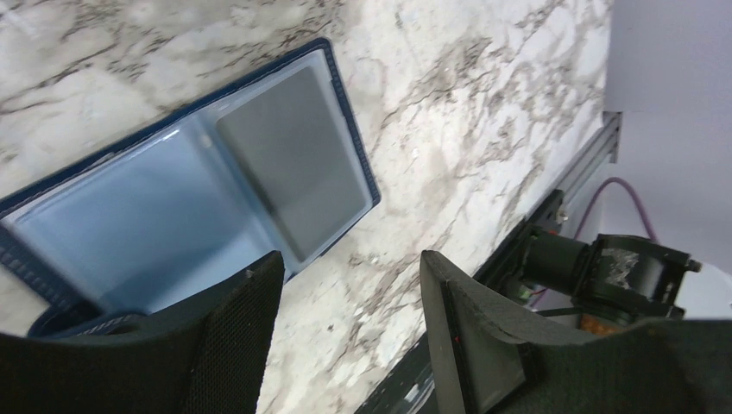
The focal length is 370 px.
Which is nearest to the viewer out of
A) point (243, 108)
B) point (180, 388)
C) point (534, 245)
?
point (180, 388)

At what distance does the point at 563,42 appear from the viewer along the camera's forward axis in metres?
0.390

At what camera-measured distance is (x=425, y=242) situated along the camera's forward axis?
30.0 centimetres

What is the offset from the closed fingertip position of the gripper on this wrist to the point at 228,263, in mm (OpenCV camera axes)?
(-57, 5, 21)

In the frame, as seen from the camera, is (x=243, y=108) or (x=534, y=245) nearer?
(x=243, y=108)

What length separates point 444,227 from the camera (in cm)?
31.5

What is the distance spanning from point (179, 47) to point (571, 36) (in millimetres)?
412

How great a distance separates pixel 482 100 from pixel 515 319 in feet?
0.867

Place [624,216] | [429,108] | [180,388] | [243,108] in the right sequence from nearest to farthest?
[180,388] < [243,108] < [429,108] < [624,216]

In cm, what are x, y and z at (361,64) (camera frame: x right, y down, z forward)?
(-0.5, -8.3, 20.9)

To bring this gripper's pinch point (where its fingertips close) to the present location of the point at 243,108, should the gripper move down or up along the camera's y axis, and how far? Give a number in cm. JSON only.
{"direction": "up", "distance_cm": 6.2}

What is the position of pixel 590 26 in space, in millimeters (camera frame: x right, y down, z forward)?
(257, -217, 432)

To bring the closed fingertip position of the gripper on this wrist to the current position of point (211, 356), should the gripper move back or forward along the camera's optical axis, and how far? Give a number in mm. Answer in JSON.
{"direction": "back", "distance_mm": 68}

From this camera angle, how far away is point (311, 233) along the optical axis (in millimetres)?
200

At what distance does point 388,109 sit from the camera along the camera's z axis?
23.3 centimetres

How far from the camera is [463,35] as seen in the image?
0.879 ft

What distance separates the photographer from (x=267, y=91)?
0.163 meters

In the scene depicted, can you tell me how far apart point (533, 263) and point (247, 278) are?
1.258 ft

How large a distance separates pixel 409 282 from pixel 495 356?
9.18 inches

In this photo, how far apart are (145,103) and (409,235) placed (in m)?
0.191

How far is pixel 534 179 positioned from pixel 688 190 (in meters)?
0.330

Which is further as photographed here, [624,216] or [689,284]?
[624,216]

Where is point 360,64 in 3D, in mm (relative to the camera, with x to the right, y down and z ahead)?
(-5, -83, 209)

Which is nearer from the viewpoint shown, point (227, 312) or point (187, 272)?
point (227, 312)

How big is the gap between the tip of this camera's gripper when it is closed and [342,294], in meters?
0.104

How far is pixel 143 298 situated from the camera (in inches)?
5.78

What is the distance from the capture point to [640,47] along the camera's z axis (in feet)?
1.639
